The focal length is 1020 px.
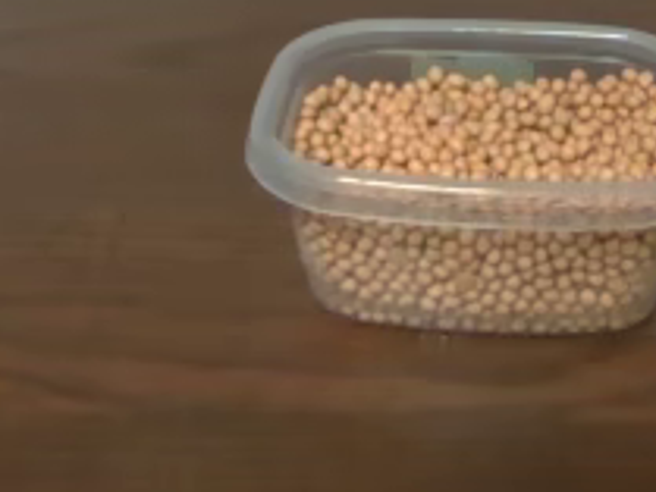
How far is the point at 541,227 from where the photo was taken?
0.30 meters

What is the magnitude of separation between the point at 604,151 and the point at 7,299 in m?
0.22

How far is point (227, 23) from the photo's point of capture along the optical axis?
56.5cm

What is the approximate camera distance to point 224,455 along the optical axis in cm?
32.5

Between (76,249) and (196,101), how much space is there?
11.6 centimetres

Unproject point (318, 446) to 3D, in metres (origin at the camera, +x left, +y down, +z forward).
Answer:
(0.002, 0.061, 0.326)

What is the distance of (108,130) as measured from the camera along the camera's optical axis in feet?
1.57

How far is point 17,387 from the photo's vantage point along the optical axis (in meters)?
0.35

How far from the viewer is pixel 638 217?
0.30 m

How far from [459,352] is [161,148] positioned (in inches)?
7.19

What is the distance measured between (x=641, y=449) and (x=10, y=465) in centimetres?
19.2

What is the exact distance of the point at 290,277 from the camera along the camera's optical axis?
0.39 m

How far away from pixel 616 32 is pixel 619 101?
3.1 centimetres

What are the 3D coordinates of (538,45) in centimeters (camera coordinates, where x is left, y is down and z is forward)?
(-8.2, -7.8, 38.3)

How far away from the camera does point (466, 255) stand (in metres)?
0.32

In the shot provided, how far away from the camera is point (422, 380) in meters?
0.34

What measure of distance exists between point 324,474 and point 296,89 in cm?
13.7

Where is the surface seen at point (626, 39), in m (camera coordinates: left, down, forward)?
(-0.115, -0.079, 0.376)
